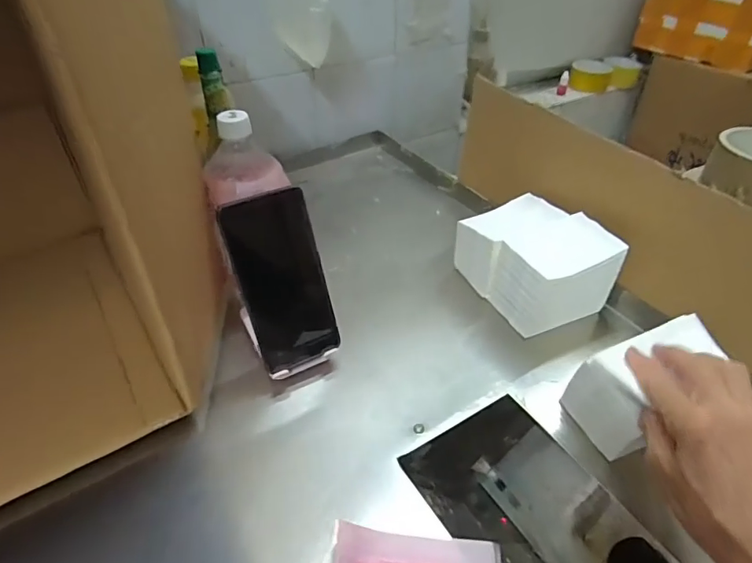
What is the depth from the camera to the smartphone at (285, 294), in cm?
43.9
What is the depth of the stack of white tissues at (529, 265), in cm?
52.9
